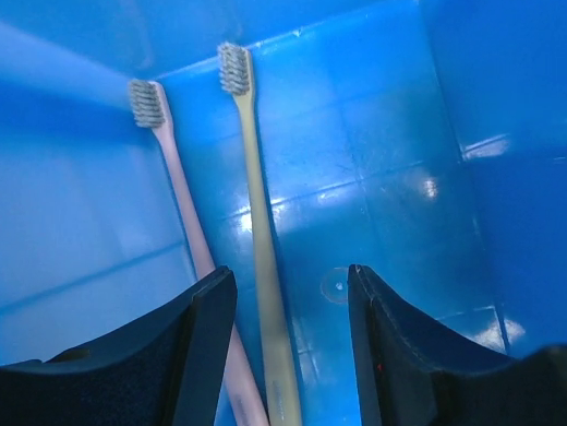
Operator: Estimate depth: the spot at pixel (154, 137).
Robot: ~18.7cm
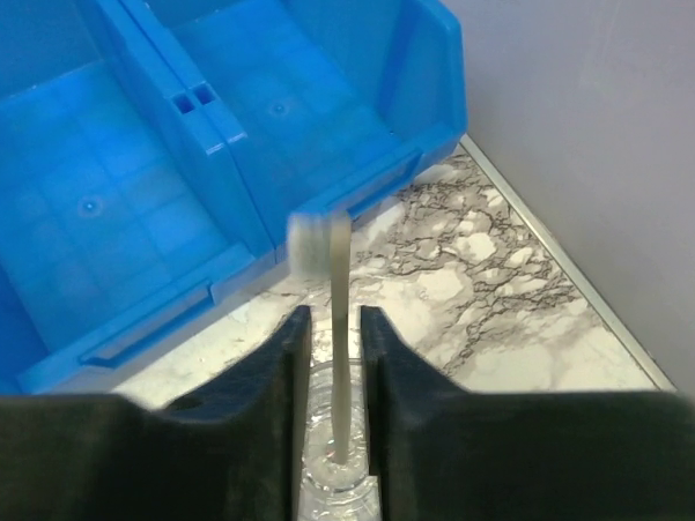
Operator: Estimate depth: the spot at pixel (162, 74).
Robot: ~22.0cm
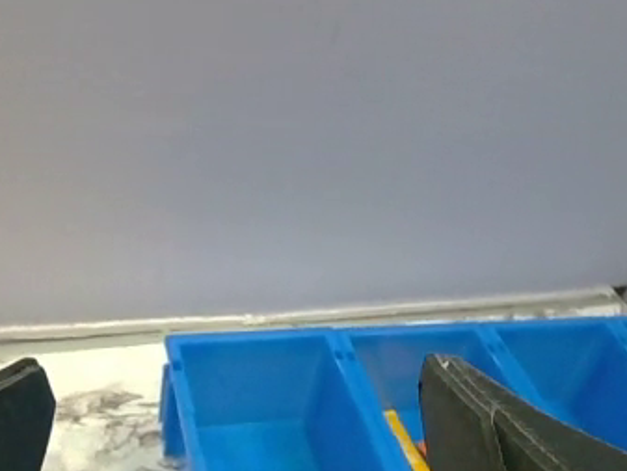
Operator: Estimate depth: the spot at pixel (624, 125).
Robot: ~86.6cm
